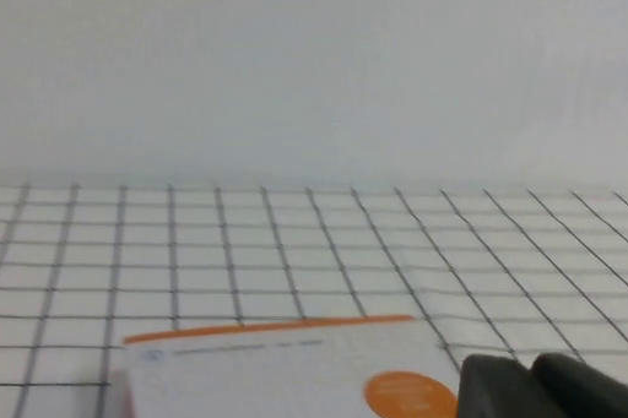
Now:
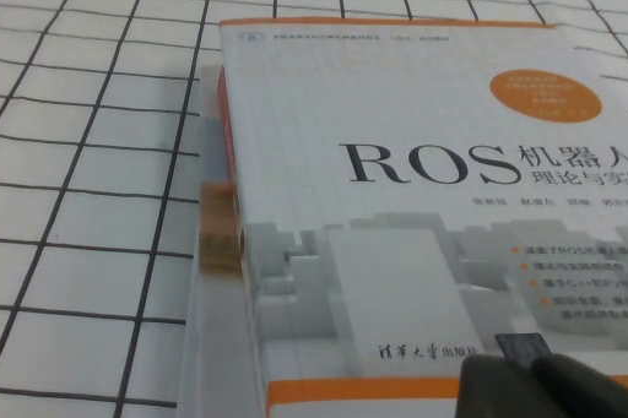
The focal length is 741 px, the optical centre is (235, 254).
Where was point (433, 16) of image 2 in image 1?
[313, 290]
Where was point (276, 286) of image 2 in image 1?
out of view
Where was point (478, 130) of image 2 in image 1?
out of view
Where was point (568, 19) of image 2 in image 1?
[427, 282]
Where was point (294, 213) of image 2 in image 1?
out of view
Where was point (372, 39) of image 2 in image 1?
[260, 349]
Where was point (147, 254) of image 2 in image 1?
out of view
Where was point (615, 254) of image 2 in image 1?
out of view
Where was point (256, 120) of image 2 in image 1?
out of view
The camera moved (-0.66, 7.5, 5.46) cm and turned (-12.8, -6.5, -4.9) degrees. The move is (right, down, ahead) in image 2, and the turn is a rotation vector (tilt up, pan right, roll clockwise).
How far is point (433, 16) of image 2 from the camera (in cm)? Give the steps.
Same point in image 1: (313, 290)
Lens distortion: small
Without the rotation = (313, 290) rotated by (12.8, 6.5, 4.9) degrees = (405, 133)
Parallax in y = 133 - 16 = 117 px
Pixels from centre = 133 - 254 = -121 px
Depth = (focal length * move down - pixels from centre * move ahead) / parallax = (741 * 7.5 - (-121) * 5.46) / 117 = (5557.5 - (-660.66)) / 117 = 6218.16 / 117 = 53.1 cm
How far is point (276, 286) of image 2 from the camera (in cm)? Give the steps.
Same point in image 1: out of view, so can't triangulate
Estimated depth: about 24.8 cm
